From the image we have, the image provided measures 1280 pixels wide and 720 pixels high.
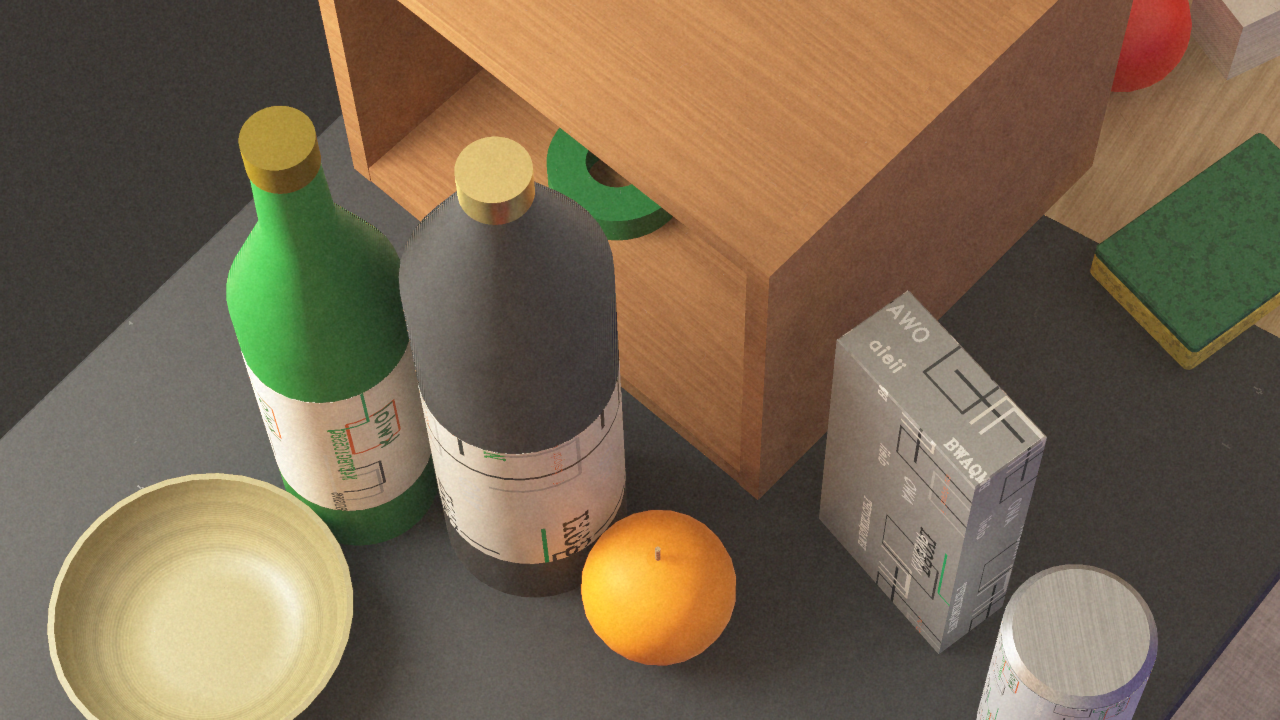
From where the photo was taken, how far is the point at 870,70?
1.13 metres

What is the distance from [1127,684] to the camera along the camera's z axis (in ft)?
3.60

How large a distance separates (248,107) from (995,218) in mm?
628

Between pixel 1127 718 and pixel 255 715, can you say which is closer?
pixel 1127 718

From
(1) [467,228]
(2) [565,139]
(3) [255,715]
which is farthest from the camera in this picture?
(2) [565,139]

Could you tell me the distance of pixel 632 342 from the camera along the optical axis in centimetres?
130.2

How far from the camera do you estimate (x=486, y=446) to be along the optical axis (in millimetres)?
1113

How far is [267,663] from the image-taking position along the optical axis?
4.047ft

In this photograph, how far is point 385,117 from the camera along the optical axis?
4.374 ft

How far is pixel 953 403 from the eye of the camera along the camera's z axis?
1.09 metres

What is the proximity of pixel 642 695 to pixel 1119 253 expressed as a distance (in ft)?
1.07

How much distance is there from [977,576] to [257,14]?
707 millimetres

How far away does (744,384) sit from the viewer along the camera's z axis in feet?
3.88

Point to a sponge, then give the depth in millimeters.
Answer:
[1202, 255], 1305 millimeters

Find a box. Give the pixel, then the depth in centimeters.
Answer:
(926, 470), 110.8 centimeters

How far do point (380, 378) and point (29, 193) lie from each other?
52.3 centimetres

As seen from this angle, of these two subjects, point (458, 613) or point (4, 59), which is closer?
point (458, 613)

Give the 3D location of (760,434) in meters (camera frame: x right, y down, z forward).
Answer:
(0.056, 0.034, 1.212)

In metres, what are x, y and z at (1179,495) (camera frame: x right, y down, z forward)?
(0.262, 0.066, 1.271)
